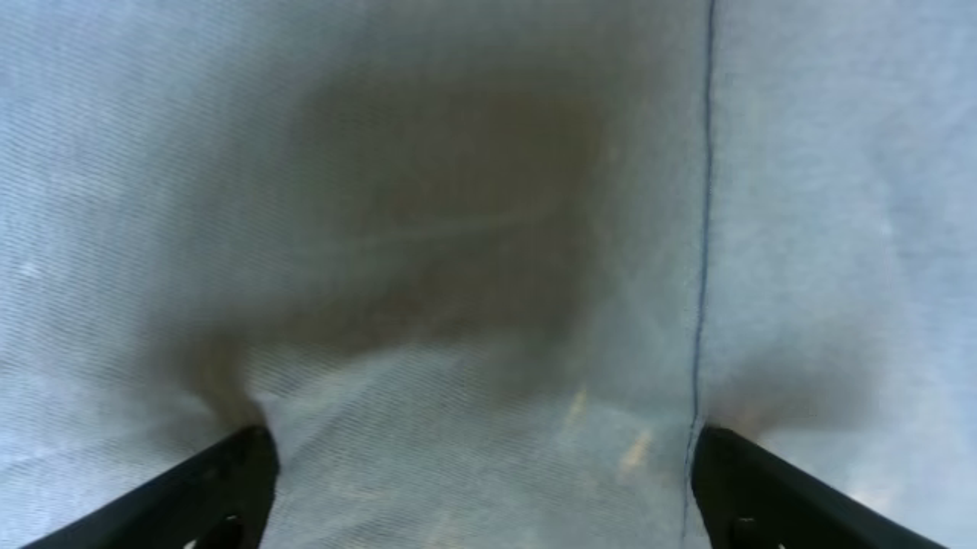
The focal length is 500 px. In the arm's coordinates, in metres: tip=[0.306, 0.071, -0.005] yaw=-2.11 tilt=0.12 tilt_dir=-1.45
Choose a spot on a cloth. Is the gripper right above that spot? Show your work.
Cloth: at (480, 237)
Where the gripper would land: (480, 436)
Error right in the picture ≈ 0.000 m
Error up in the picture ≈ 0.042 m
Picture right, in the arm's axes = (cos(yaw), sin(yaw)) = (cos(-2.11), sin(-2.11)) = (-0.513, -0.858)
Picture up, in the arm's axes = (-sin(yaw), cos(yaw)) = (0.858, -0.513)
Move = error right · picture right + error up · picture up = 0.000 · (-0.513, -0.858) + 0.042 · (0.858, -0.513) = (0.036, -0.022) m
Goal = tip + move = (0.306, 0.071) + (0.036, -0.022) = (0.342, 0.049) m
Length of the move = √(0.036² + (-0.022)²) = 0.042 m
Lined up (within 0.02 m)? 0.042 ≥ 0.02, so no
